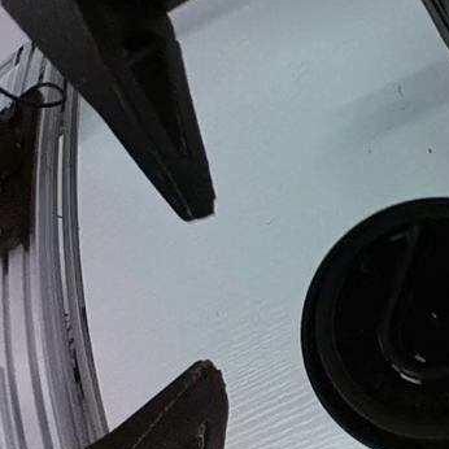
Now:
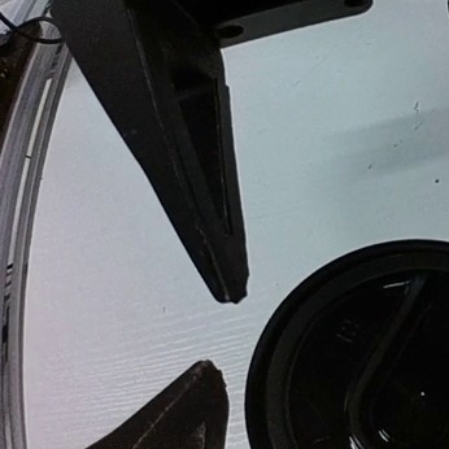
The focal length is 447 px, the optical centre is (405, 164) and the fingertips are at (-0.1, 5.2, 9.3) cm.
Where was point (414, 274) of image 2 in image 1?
[412, 224]
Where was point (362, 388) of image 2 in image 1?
[389, 322]
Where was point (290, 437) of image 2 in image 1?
[342, 370]
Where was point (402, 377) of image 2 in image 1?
[417, 305]
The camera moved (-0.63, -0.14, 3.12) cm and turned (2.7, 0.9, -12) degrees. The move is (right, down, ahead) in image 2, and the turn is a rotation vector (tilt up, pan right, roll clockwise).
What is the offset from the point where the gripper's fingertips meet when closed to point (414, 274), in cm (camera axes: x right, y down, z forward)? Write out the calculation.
In image 1: (412, 224)
Lens distortion: small
With the camera's turn undone = (412, 224) rotated by (-2.7, -0.9, 12) degrees = (390, 245)
Disparity in y = 245 - 274 = -29 px
Pixels from centre = 245 - 164 = 81 px
Depth = (focal length * move down - pixels from centre * move ahead) / disparity = (447 * (-0.14) - 81 * 3.12) / (-29) = (-62.58 - 252.72) / (-29) = -315.3 / (-29) = 10.9 cm
Right of the camera = (x - centre x) * depth / focal length = (414 - 405) * 10.9 / 447 = 0.2 cm
Down from the camera = (y - centre y) * depth / focal length = (274 - 164) * 10.9 / 447 = 2.7 cm
From the fingertips = (right, down, depth) - fingertips = (0.2, 2.7, 10.9) - (-0.1, 5.2, 9.3) = (0.3, -2.5, 1.6) cm
Would the fingertips close on that exact spot? no
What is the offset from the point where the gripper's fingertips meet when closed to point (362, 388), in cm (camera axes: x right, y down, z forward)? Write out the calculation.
In image 1: (389, 322)
Lens distortion: too large to triangulate
Depth by eye: about 9.2 cm
Right of the camera: about -1.0 cm
Down from the camera: about 5.0 cm
From the fingertips = (right, down, depth) - fingertips = (-1.0, 5.0, 9.2) - (-0.1, 5.2, 9.3) = (-0.9, -0.2, -0.1) cm
Would the fingertips close on that exact spot? yes
